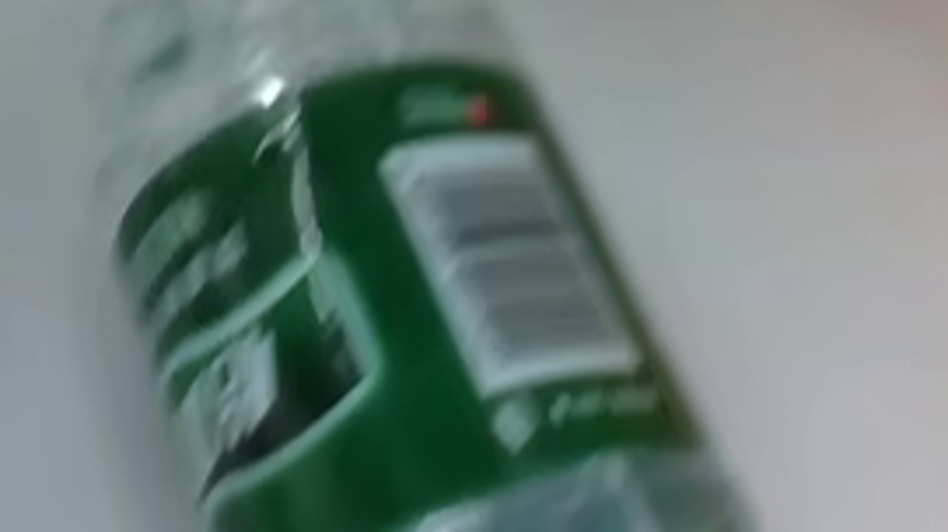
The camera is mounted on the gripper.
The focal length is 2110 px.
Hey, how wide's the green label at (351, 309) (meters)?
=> Roughly 0.054 m.
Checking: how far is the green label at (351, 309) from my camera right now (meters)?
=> Roughly 0.233 m.
